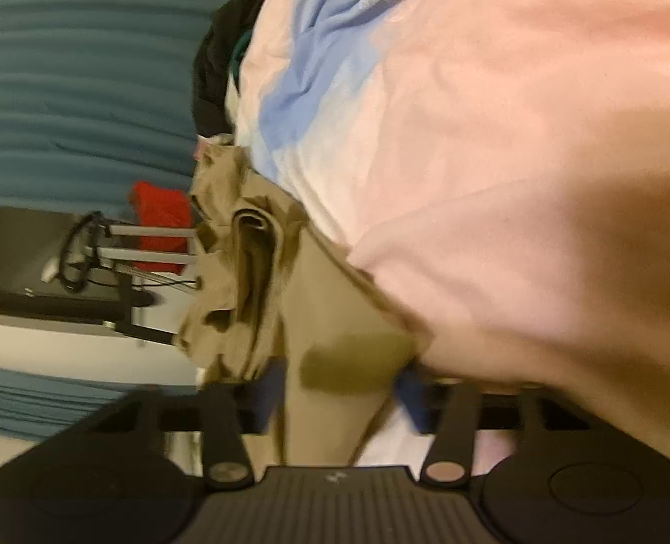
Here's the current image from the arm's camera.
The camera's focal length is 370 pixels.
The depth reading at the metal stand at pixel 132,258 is 0.951 m.
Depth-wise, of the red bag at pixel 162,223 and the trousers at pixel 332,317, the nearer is the trousers.
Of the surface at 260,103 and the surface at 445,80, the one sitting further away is the surface at 260,103.
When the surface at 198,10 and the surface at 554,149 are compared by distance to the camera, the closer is the surface at 554,149.
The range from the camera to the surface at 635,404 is 0.072 m.
